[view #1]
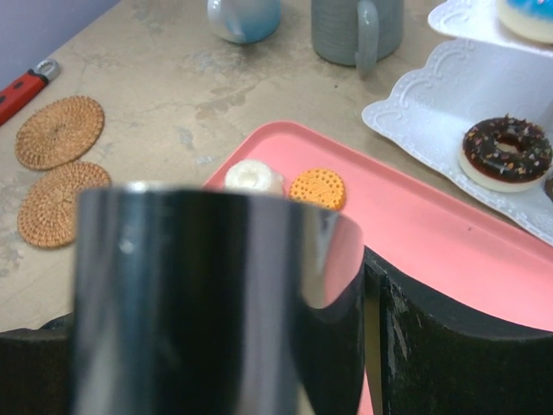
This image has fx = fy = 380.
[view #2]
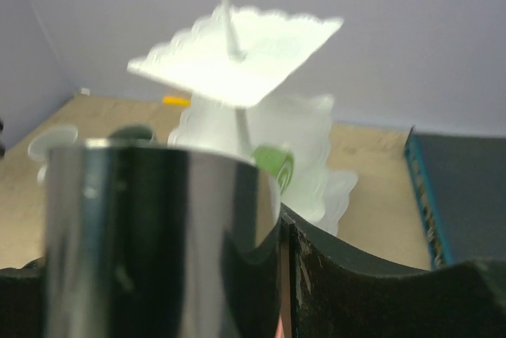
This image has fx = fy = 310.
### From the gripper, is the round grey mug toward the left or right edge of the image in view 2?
Left.

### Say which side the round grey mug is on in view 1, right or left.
Right.

